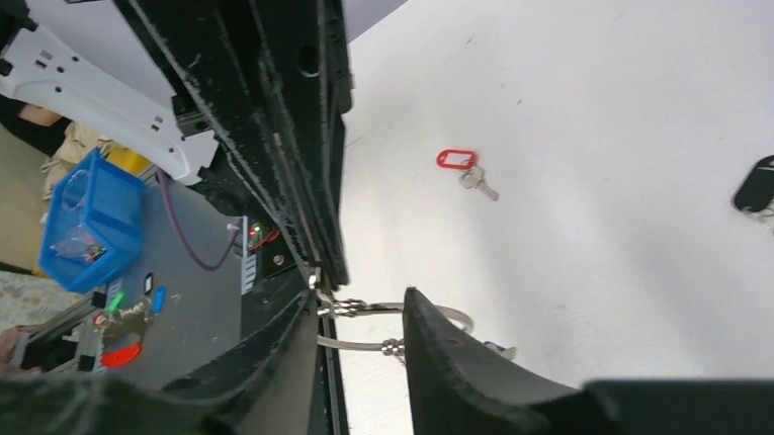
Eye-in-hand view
(1) Which side would I find the red-tagged key near column 456, row 159 on relative to my fingers, left or right? Reply in plain English.
Solution: Should be right.
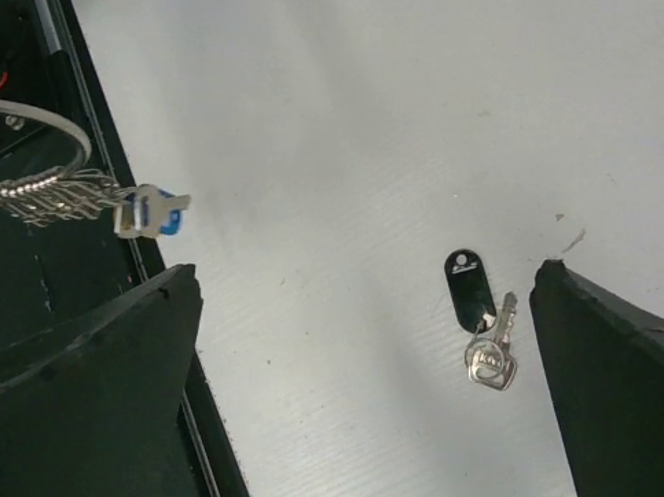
(2) Which side would I find the black-tagged key near column 465, row 272 on relative to my fingers, left or right? Reply in plain English.
Solution: Should be right.
